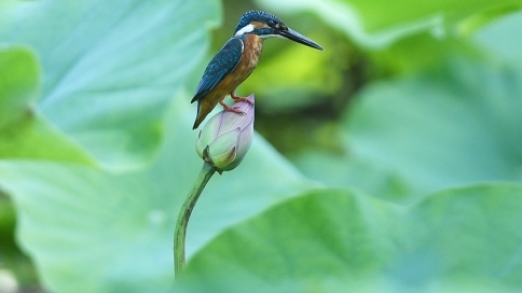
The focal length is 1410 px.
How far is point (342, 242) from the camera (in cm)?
130.5
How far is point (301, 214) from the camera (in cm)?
132.5
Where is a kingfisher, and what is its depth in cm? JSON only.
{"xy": [239, 60], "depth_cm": 113.9}
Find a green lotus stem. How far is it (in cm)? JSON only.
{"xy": [186, 217], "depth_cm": 110.3}
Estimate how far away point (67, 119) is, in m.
1.432
